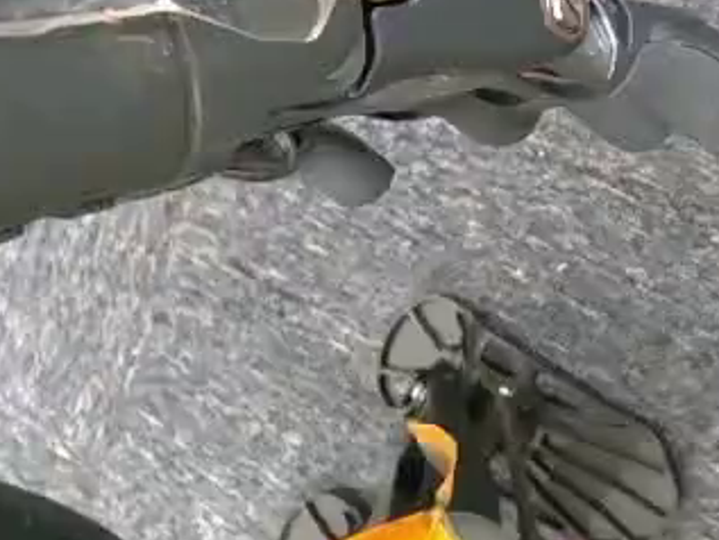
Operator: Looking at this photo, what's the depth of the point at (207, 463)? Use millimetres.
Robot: 906 mm
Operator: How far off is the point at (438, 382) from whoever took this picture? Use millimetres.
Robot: 704 mm
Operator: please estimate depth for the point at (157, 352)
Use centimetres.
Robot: 92.6 cm
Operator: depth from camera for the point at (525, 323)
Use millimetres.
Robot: 744 mm
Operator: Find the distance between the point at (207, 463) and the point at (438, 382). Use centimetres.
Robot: 29.7 cm
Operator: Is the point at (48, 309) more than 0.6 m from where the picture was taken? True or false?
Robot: true
